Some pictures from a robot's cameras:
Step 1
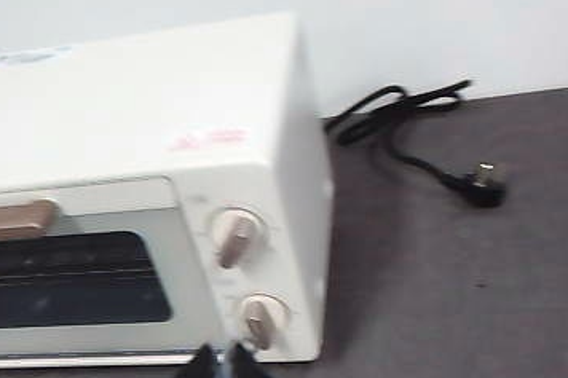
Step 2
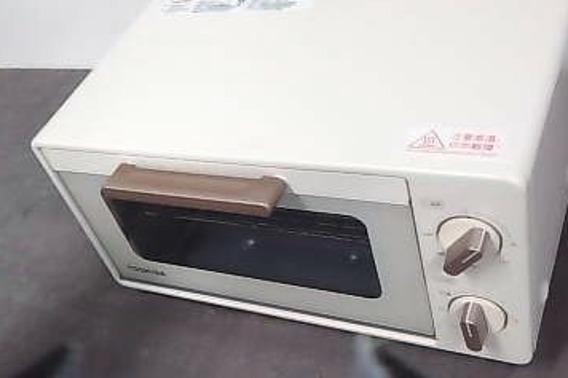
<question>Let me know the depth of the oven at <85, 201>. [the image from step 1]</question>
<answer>45.4cm.</answer>
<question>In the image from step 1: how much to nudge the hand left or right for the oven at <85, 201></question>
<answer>8.7cm left.</answer>
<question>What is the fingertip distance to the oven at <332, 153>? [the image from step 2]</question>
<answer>32.3cm.</answer>
